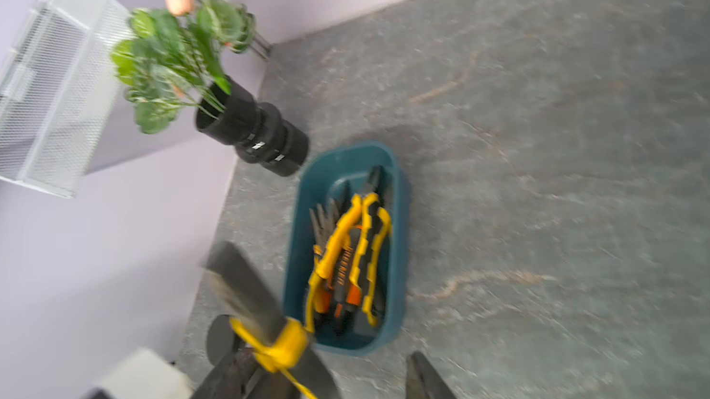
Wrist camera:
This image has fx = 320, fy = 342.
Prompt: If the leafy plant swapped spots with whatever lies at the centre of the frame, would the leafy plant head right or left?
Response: Right.

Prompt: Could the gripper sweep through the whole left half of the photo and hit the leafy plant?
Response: Yes.

